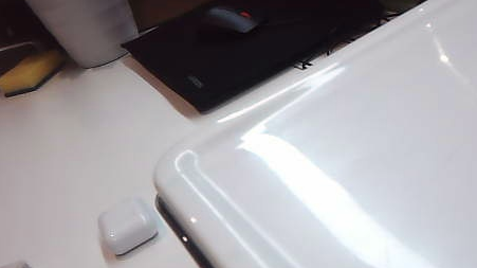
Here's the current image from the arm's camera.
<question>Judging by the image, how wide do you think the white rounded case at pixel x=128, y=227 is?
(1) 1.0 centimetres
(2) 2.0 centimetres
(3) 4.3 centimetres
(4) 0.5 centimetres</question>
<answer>3</answer>
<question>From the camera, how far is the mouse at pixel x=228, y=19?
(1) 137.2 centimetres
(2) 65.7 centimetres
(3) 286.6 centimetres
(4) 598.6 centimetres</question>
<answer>2</answer>
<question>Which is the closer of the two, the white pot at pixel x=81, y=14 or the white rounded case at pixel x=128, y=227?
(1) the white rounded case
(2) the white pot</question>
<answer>1</answer>
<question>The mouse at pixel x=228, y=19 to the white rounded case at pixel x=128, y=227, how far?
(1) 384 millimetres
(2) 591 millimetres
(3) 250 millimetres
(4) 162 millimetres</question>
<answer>1</answer>
